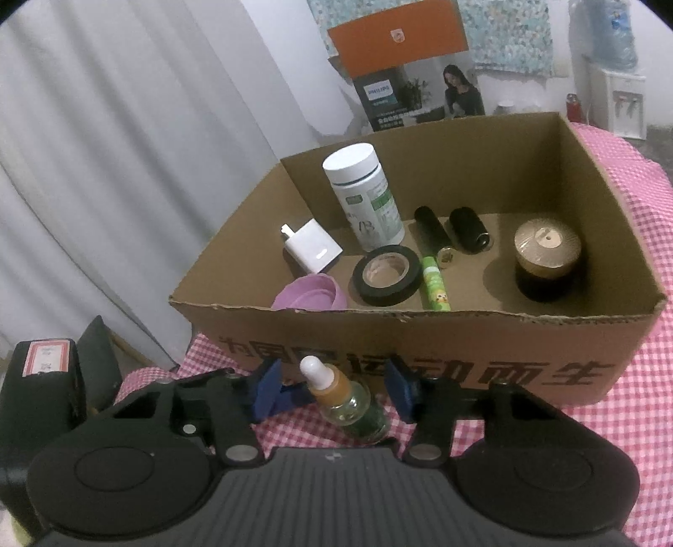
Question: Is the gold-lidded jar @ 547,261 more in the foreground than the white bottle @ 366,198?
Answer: Yes.

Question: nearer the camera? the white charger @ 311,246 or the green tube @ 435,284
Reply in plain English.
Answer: The green tube is closer to the camera.

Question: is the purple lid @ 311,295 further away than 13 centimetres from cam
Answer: Yes.

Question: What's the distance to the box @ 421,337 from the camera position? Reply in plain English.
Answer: About 13.8 centimetres.

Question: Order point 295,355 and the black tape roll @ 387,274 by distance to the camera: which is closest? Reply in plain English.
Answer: Point 295,355 is the nearer one.

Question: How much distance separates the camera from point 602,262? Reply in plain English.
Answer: 14.1 centimetres.

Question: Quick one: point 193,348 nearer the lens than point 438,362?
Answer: No.

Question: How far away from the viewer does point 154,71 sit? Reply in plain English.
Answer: Roughly 83.4 centimetres from the viewpoint.

